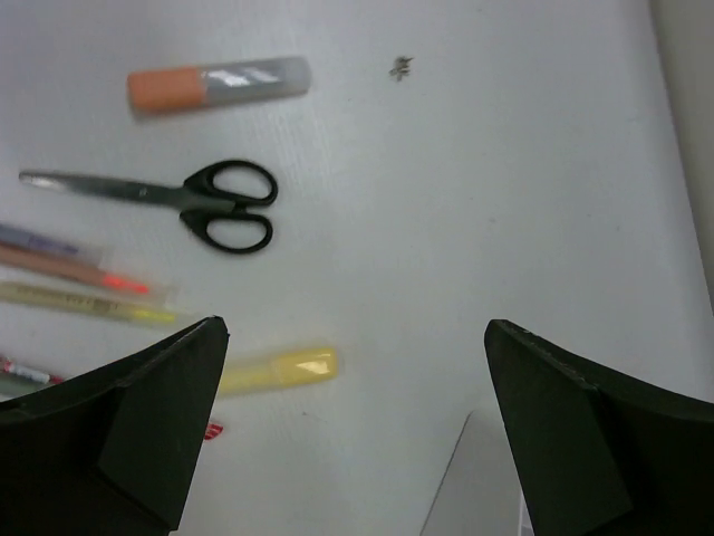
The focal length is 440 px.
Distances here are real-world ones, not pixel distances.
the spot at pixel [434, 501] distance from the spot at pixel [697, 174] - 380 mm
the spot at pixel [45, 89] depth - 268 mm
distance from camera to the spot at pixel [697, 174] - 406 mm
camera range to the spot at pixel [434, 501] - 346 mm
